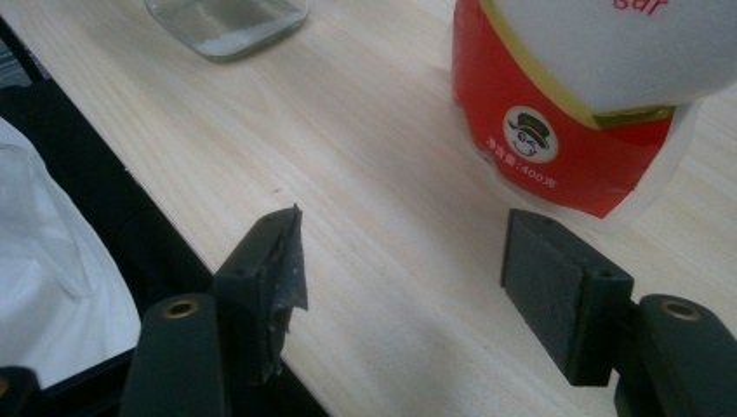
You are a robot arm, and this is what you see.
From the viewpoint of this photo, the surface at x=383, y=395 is 12.0 cm away.
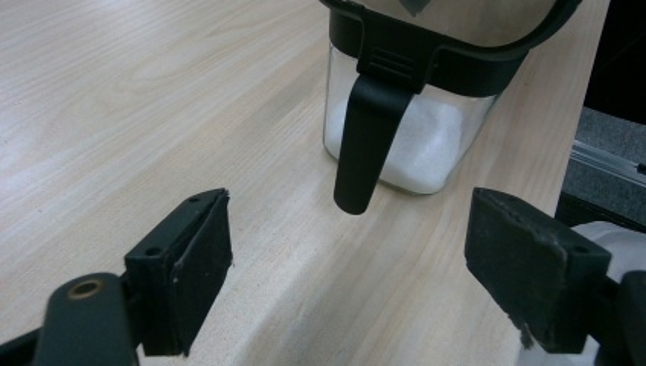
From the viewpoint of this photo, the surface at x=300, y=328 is 13.3 cm away.
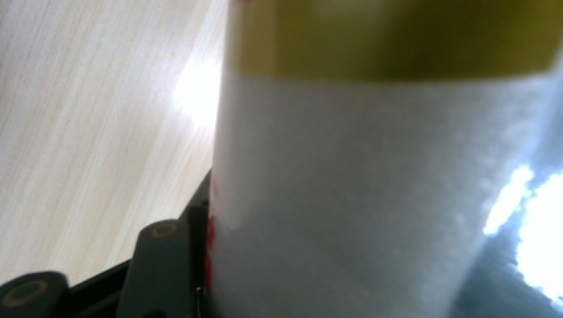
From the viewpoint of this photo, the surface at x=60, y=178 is 17.0 cm away.
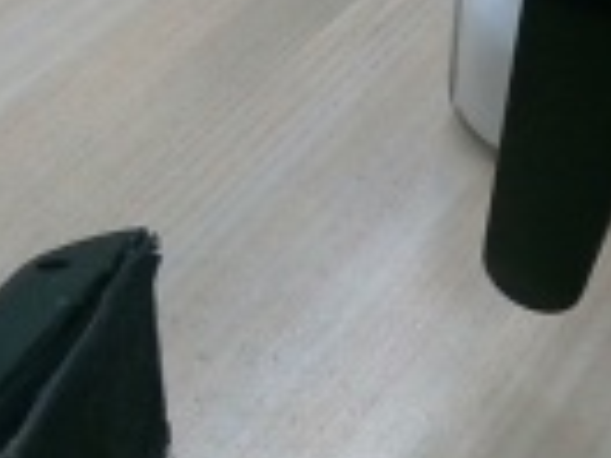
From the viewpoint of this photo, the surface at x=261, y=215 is 18.0 cm away.
